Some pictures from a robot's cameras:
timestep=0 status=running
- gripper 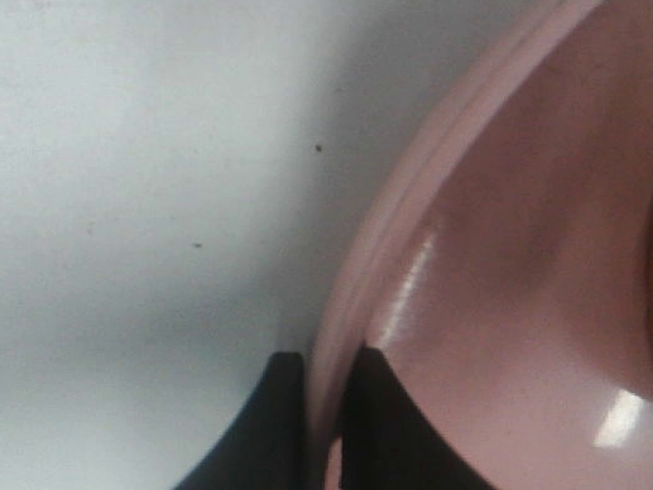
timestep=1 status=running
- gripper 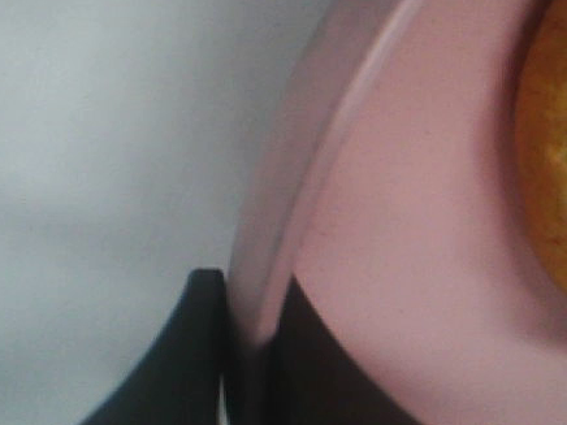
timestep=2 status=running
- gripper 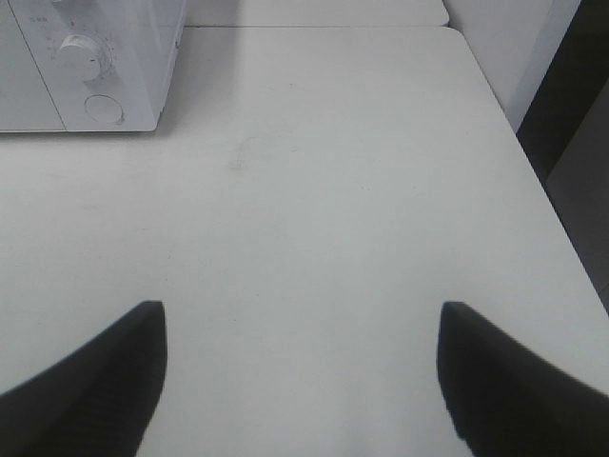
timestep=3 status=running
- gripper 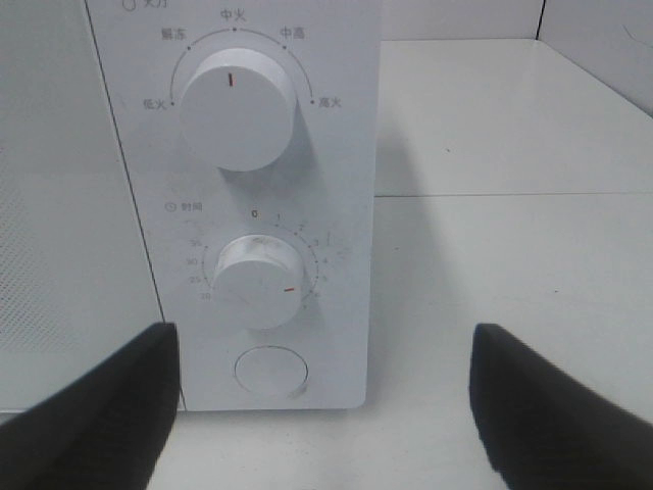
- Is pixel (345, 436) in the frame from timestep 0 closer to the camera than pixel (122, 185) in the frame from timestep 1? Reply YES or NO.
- YES
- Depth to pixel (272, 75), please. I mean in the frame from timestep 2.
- around 60.7 cm
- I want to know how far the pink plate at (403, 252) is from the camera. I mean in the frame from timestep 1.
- around 12.7 cm
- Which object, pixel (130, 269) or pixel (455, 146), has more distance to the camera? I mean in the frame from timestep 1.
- pixel (130, 269)
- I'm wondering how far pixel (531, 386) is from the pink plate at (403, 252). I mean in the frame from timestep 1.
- around 5.3 cm
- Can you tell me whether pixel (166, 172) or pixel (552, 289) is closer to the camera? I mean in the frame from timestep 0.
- pixel (166, 172)
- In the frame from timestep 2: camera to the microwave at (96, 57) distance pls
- around 42.2 cm
